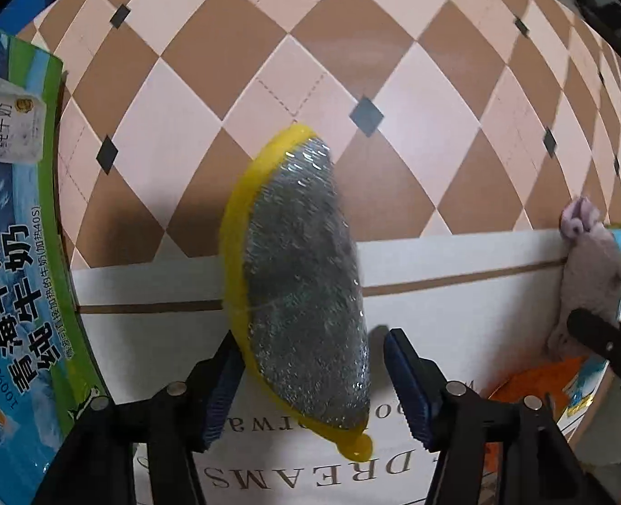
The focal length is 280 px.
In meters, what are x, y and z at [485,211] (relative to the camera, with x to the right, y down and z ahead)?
(0.088, -0.021, 0.120)

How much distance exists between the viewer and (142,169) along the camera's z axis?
10.6 cm

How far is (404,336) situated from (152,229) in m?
0.12

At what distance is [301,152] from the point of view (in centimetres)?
9.8

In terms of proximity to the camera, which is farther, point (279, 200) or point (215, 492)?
point (215, 492)

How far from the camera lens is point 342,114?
0.352 ft

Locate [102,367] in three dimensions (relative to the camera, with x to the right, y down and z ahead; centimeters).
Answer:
(-12.6, 6.8, 12.4)

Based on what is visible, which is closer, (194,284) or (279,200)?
(279,200)

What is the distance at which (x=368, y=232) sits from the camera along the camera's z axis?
0.12m

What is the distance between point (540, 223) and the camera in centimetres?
12.4

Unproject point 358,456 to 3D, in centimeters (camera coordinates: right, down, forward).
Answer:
(2.1, 9.1, 10.0)

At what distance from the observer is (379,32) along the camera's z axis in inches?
3.88

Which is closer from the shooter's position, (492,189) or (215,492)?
(492,189)

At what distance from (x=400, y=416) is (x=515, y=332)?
3.56 inches

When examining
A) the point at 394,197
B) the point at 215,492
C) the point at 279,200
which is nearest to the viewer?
the point at 279,200

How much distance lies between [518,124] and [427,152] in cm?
6.8

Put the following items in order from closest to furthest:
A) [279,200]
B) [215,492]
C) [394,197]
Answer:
[279,200] < [394,197] < [215,492]

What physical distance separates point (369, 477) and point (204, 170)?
225 mm

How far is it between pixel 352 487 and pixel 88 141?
0.924ft

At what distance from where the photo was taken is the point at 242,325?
0.321 feet

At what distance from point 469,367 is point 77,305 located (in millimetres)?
233

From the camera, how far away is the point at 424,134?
0.364ft

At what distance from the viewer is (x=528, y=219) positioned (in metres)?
0.12
